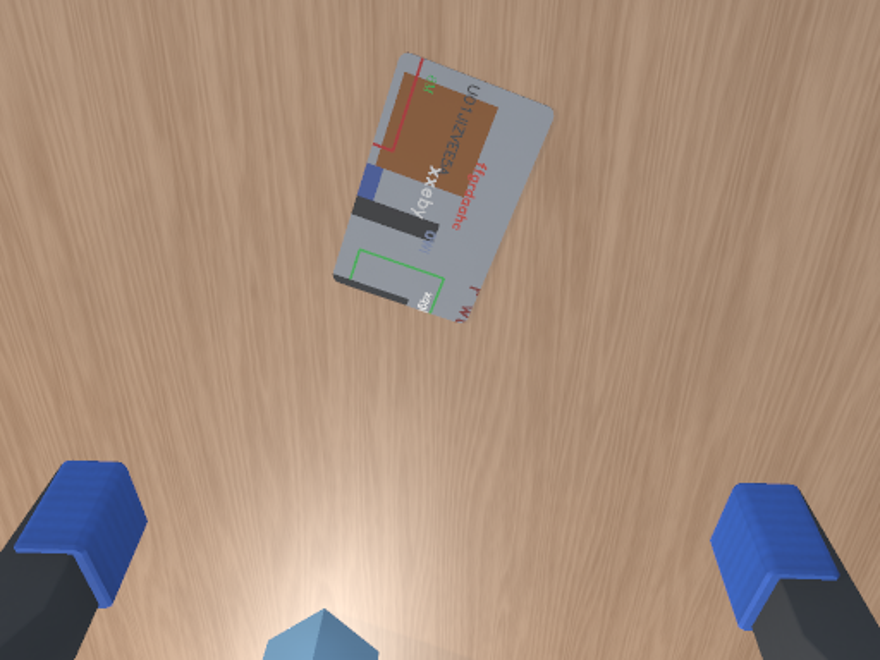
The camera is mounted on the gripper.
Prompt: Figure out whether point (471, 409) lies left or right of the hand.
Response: right

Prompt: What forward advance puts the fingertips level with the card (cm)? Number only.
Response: 14.7

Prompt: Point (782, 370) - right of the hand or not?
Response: yes

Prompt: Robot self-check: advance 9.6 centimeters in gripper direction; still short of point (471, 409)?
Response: yes

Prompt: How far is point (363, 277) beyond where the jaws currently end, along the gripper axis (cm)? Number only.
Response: 14.2

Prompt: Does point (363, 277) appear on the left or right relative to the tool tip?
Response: left

